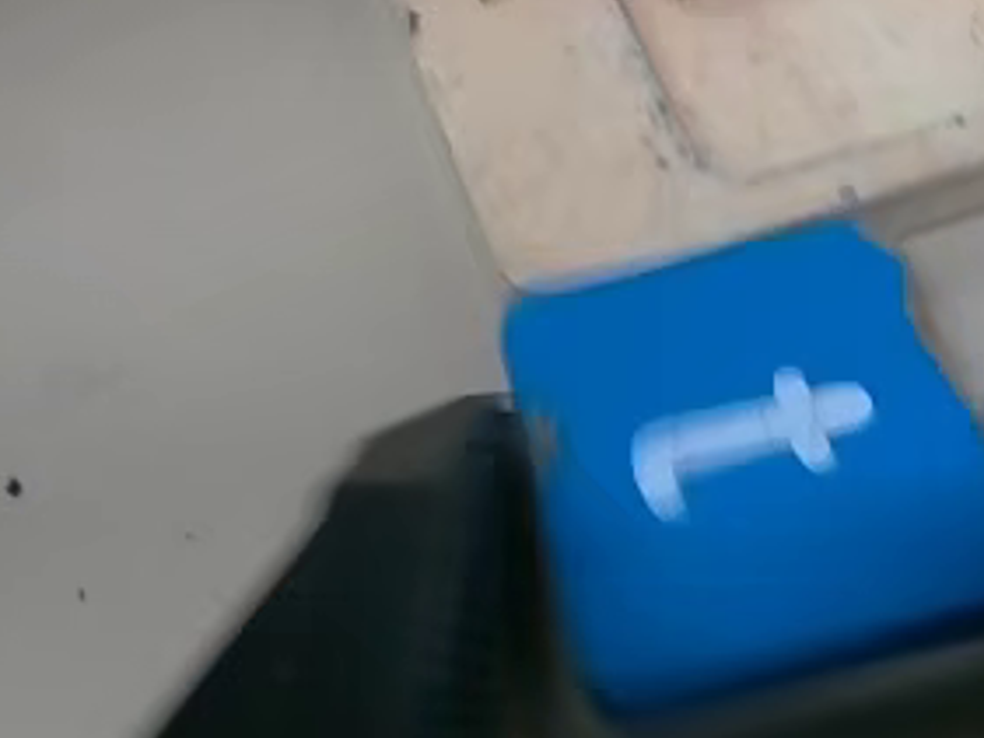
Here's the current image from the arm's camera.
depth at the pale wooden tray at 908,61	0.119 meters
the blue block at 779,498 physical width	0.028 meters
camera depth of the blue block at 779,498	0.087 meters
